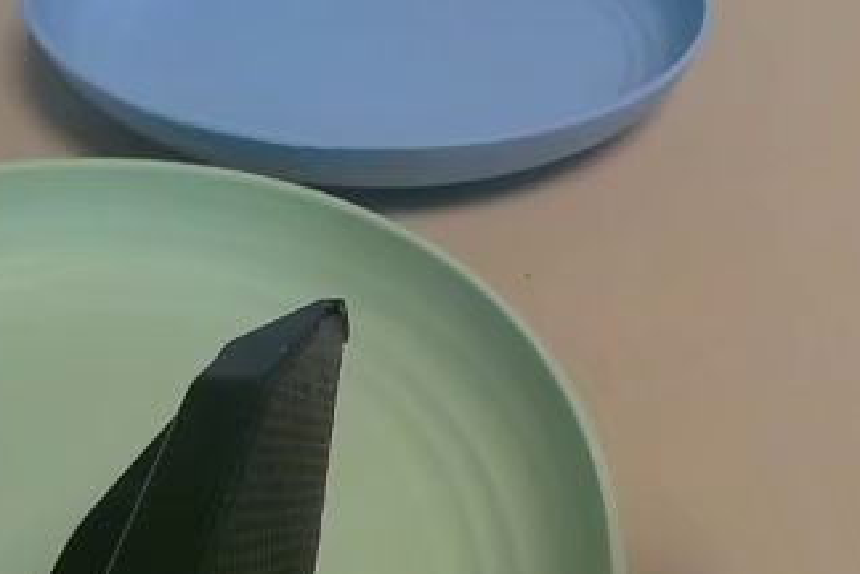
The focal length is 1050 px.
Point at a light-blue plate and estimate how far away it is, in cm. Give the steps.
Position in the image: (359, 19)
Opposite edges: (27, 19), (704, 19)
Size in pixels = 704 - 27 = 677 px
True size ~ 18.8 cm
Distance from the camera = focal length * true size / size in pixels = 1050 * 18.8 / 677 = 29.2 cm
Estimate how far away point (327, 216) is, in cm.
23.7
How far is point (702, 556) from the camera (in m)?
0.20
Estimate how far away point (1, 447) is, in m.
0.19
